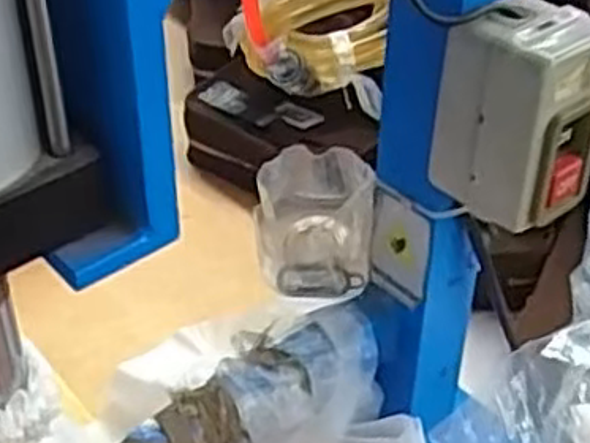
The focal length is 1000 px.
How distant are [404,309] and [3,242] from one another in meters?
0.268

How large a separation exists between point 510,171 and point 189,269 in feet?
1.624

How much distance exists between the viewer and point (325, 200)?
54.0 centimetres

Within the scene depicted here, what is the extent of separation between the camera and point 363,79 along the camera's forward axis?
0.624 m

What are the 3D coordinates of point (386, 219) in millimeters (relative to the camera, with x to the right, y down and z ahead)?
(45, -1, 493)

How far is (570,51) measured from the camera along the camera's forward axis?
0.373 m

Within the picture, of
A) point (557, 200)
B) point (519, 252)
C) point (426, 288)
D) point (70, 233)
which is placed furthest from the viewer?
point (519, 252)

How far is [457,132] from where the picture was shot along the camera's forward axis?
0.408 metres

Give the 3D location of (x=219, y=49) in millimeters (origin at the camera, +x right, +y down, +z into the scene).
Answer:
(-77, -175, 1006)

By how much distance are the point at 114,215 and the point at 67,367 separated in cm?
47.6

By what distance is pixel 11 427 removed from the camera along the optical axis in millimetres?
361

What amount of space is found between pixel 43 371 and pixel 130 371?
0.307m

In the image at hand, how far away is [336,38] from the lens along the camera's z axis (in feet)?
1.999

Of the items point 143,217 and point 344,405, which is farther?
point 344,405

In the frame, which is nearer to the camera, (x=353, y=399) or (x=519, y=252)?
(x=353, y=399)

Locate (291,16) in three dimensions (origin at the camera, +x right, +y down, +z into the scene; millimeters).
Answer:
(-2, -109, 527)

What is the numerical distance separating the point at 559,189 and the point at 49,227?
212 millimetres

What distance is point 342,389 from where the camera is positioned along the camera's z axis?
51.0 cm

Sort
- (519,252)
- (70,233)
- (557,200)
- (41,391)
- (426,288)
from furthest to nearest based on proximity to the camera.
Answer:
(519,252) → (426,288) → (557,200) → (41,391) → (70,233)

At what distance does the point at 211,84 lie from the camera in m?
0.946

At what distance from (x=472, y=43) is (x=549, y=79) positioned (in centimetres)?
3.3

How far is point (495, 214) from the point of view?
415 mm

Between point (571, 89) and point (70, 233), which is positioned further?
point (571, 89)
